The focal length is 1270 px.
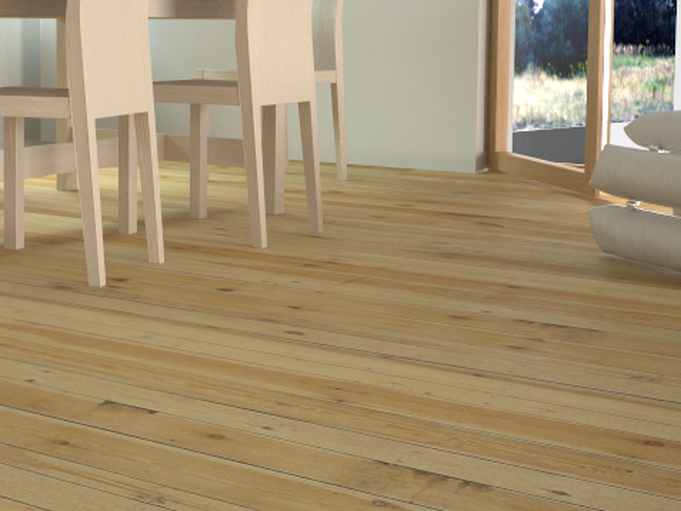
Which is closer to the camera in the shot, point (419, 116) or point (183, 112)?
point (419, 116)

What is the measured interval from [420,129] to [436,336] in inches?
117

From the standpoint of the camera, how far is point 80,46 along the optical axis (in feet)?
9.28

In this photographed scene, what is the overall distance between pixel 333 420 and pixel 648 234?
148 cm

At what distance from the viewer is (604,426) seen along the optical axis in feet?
6.62

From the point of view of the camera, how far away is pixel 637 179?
3.24m

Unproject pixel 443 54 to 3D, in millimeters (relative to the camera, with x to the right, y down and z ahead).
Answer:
(434, -845, 5342)

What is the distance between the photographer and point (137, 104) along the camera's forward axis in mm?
3096

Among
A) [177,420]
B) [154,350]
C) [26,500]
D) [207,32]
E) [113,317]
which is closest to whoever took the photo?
[26,500]

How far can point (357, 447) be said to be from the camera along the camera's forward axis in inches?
73.9

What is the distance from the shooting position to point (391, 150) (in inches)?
217

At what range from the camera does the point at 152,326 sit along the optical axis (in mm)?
2560

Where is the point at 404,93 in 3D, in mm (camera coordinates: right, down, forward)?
(276, -697, 5453)

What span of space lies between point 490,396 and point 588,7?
2.72m

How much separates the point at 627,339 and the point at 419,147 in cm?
296

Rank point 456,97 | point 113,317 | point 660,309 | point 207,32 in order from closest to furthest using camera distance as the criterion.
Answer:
point 113,317 < point 660,309 < point 456,97 < point 207,32

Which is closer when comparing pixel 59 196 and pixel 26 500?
pixel 26 500

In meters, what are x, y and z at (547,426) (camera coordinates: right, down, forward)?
(0.31, 0.26, 2.01)

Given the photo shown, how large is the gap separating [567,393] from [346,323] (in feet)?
1.91

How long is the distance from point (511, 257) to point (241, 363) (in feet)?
4.26

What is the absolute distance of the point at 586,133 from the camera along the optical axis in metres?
4.60

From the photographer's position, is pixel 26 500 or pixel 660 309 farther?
pixel 660 309

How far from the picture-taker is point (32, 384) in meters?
2.13
